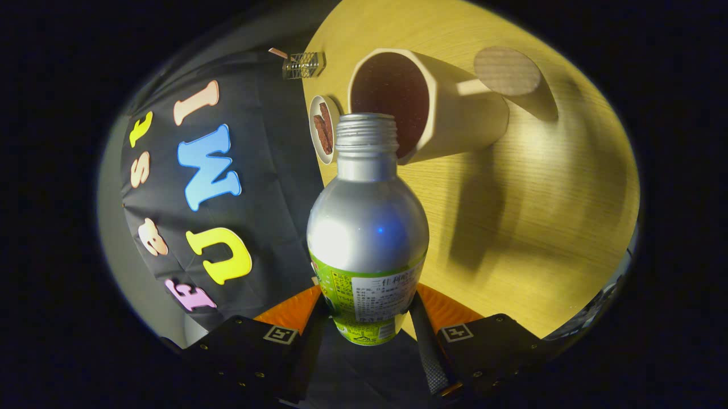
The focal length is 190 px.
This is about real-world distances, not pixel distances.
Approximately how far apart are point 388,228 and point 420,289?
8.8 cm

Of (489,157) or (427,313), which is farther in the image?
(489,157)

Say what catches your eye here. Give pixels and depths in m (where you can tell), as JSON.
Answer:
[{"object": "cream cup", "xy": [432, 107]}, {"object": "small wire-mesh holder", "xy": [303, 64]}, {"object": "round brown coaster", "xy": [507, 71]}, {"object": "wooden table", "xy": [546, 199]}, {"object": "black cloth wall", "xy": [267, 187], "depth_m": 0.661}, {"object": "small white dish", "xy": [324, 129], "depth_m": 0.437}]

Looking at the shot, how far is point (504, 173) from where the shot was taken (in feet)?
0.46

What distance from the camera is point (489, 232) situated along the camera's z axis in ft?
0.59

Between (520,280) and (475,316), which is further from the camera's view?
(520,280)

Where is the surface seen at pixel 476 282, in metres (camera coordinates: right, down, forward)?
(0.152, 0.115, 0.217)

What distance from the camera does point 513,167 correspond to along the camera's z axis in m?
0.13

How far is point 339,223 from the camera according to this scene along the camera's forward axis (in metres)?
0.07

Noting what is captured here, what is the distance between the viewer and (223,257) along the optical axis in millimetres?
629

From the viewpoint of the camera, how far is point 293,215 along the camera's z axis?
2.370ft

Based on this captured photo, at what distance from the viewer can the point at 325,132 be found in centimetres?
43.4

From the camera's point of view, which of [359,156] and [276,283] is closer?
[359,156]

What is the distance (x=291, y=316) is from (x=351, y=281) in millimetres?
53

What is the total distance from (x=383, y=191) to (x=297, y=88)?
0.86 meters

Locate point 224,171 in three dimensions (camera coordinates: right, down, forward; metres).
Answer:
(-0.594, -0.192, 0.577)

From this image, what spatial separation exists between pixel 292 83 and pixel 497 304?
1030 millimetres

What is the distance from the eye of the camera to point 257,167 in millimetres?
629
